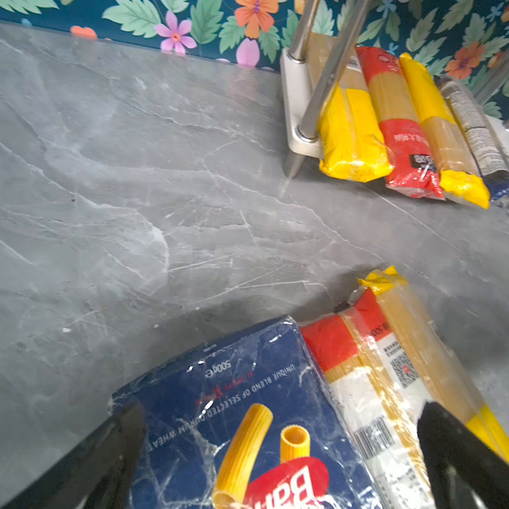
To face the Barilla pack at (247, 442) head-on, the hand should translate 26mm left and 102mm down.
With the gripper as reference, the yellow spaghetti bag at (462, 184) sits to the right.
Looking down the gripper's axis, the fingertips are behind the Barilla pack at (247, 442) by 55mm.
The gripper's remaining advance to be level with the yellow spaghetti bag at (462, 184) is 306mm.
